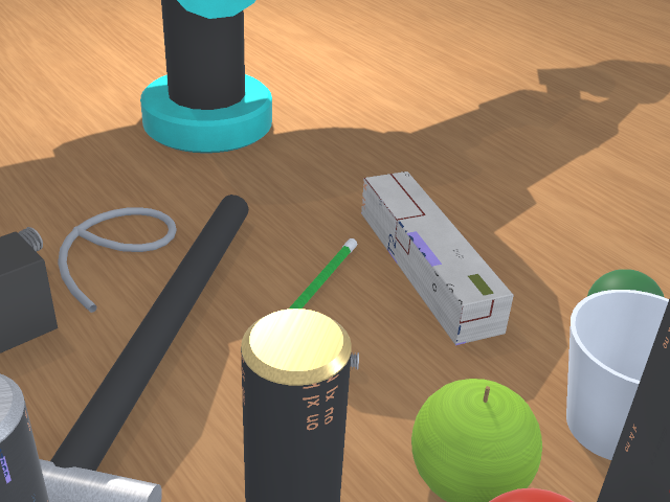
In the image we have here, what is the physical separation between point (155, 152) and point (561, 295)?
410mm

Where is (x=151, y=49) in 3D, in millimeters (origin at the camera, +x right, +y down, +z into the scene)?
(-224, -246, 1014)

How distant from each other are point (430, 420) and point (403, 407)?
0.283 feet

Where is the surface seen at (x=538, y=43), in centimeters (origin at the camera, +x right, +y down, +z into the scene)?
(27.3, -27.9, 109.8)

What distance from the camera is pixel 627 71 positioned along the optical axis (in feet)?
3.394

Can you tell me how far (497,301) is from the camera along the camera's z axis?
0.586 m

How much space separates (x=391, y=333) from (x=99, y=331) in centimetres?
20.9

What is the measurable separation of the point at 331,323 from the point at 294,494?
0.092m

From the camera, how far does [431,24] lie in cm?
113.6

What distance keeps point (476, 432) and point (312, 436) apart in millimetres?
99

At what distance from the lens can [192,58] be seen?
0.780m

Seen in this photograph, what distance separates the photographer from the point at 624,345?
1.790ft

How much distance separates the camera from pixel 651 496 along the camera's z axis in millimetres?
417

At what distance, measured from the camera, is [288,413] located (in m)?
0.388

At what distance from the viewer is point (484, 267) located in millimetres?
613

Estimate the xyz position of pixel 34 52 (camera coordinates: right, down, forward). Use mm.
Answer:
(-356, -235, 989)

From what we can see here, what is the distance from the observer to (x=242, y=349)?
15.50 inches
